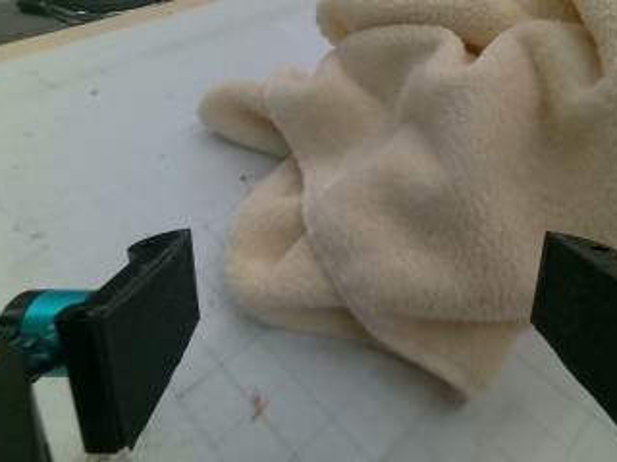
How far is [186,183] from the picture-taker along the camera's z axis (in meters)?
0.254

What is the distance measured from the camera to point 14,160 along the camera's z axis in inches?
10.44

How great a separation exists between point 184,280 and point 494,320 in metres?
0.117

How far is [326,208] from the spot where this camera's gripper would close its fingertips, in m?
0.063

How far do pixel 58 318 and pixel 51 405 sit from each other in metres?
0.132

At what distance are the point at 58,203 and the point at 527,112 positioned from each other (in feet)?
0.792

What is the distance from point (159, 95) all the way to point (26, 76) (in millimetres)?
111

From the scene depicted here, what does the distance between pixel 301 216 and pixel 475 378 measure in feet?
0.332

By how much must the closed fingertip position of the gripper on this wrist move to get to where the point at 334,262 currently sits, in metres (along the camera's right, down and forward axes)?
(-0.003, 0.005, 0.055)

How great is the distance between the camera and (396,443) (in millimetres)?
158

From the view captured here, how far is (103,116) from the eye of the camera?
0.299 metres

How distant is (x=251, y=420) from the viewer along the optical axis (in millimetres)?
164

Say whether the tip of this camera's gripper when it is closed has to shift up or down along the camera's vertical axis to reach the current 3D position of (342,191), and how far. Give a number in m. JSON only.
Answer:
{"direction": "up", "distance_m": 0.024}

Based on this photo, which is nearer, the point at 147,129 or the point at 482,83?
the point at 482,83

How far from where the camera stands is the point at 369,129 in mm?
200

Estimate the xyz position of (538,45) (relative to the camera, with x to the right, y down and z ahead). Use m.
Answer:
(0.087, -0.071, 0.154)

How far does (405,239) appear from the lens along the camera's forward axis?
6.26 inches

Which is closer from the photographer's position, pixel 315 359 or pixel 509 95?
pixel 509 95

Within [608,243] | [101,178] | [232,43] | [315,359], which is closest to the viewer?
[608,243]

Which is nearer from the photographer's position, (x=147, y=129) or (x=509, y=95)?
(x=509, y=95)

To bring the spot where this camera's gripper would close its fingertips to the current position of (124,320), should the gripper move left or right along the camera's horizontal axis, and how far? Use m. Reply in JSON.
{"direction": "left", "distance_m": 0.044}

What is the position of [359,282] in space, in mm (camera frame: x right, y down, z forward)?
(20, 20, 161)

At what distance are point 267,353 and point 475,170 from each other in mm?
113

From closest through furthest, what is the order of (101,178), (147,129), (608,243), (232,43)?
(608,243), (101,178), (147,129), (232,43)

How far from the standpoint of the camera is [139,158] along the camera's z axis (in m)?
0.268

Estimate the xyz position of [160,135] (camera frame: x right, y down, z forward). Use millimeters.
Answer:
(-99, -64, 285)

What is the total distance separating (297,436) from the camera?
0.160m
